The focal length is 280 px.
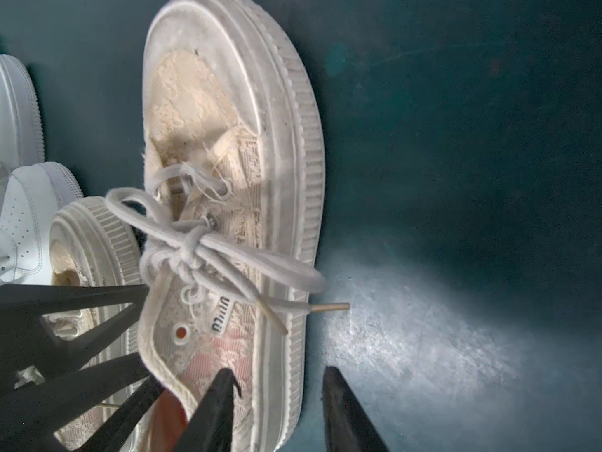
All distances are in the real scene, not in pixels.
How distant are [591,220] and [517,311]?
3.9 centimetres

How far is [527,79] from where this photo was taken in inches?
4.52

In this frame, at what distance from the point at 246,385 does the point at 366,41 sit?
164mm

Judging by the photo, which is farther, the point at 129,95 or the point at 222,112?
the point at 129,95

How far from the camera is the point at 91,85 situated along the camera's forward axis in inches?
9.86

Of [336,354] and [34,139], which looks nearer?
[336,354]

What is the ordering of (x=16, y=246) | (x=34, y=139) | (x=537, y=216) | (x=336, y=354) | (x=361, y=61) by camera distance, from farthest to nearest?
(x=34, y=139)
(x=16, y=246)
(x=336, y=354)
(x=361, y=61)
(x=537, y=216)

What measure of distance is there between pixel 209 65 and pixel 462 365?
0.562 feet

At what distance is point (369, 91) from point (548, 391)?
5.45 inches

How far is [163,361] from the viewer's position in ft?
0.379

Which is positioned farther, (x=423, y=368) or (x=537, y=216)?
(x=423, y=368)

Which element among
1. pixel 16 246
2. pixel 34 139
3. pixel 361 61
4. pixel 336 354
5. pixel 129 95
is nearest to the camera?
pixel 361 61

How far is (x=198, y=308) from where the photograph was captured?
0.126 m

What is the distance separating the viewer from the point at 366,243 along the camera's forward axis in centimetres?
14.8

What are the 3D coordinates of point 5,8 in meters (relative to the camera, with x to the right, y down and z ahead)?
(-0.401, -0.275, 0.328)

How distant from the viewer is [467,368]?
5.30 inches

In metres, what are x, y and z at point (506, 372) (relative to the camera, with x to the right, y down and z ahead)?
(0.085, 0.058, 0.128)

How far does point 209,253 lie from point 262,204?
3.0 centimetres

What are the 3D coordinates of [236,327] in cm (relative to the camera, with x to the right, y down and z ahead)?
(-3.1, 4.5, 12.8)

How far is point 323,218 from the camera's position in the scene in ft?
0.517

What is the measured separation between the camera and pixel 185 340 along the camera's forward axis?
4.83 inches

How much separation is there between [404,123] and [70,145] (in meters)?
0.348

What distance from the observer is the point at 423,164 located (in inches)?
5.23
